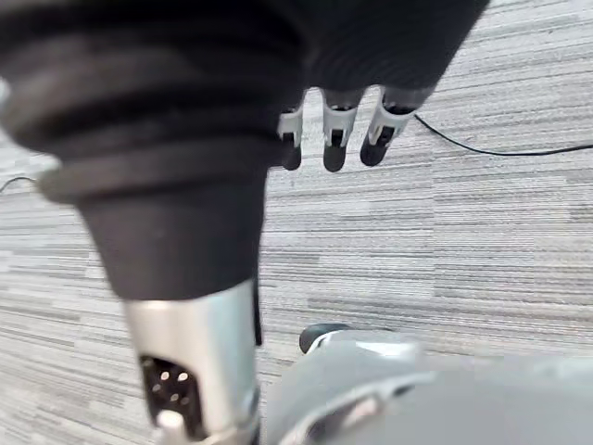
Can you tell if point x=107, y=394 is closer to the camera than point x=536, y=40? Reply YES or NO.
NO
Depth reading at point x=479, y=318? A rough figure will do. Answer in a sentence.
The distance from the camera to point x=479, y=318 is 20in.
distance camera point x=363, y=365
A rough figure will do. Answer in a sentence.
In this image, the depth of point x=363, y=365 is roughly 11in.
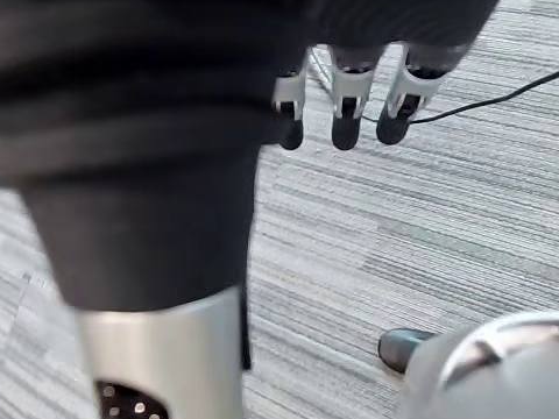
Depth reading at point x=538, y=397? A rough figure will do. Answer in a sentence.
The distance from the camera to point x=538, y=397 is 6in.
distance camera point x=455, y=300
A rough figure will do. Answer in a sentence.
In this image, the depth of point x=455, y=300 is roughly 21in.
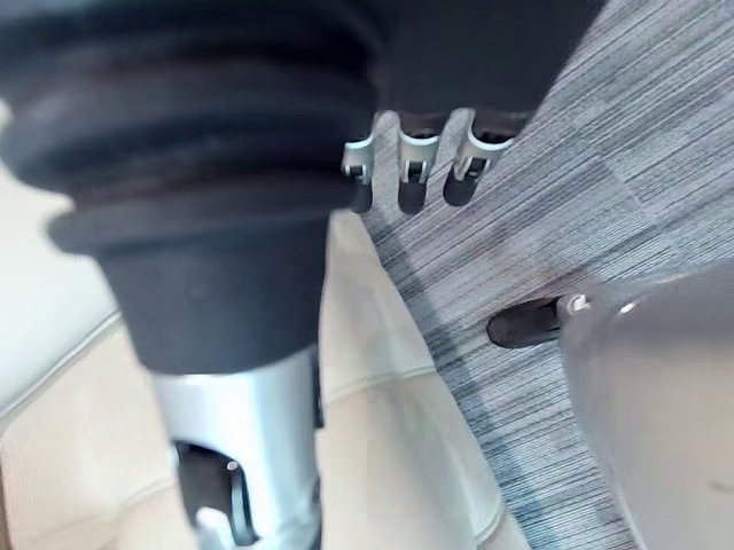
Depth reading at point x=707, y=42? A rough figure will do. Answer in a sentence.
The distance from the camera to point x=707, y=42 is 19in.
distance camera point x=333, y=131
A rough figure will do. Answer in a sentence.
In this image, the depth of point x=333, y=131 is roughly 2in.
